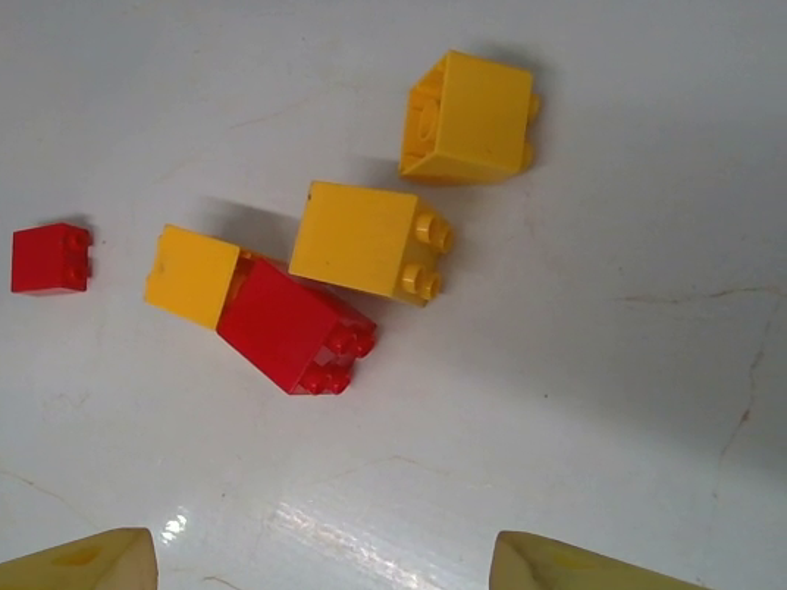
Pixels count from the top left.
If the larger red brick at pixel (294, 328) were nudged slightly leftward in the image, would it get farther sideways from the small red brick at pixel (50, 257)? no
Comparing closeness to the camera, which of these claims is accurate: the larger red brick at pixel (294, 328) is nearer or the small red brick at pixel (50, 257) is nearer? the larger red brick is nearer
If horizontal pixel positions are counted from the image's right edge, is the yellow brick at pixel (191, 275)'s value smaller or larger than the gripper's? larger
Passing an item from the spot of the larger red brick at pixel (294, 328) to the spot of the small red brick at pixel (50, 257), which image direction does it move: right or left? left
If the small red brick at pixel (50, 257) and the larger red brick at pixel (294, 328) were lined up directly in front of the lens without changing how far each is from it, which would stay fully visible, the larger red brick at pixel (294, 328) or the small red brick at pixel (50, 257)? the larger red brick
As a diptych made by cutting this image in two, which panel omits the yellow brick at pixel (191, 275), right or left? right
